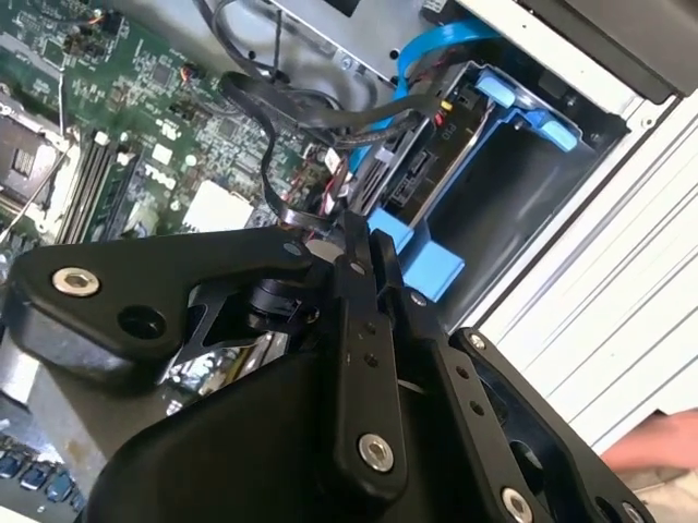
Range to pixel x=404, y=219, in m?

0.207 m

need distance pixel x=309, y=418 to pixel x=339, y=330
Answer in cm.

2.0 cm

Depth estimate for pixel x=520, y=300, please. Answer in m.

0.373 m

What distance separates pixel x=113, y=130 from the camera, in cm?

33.6 cm

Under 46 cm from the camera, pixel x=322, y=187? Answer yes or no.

yes

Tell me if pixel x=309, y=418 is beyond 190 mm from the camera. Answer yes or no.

no

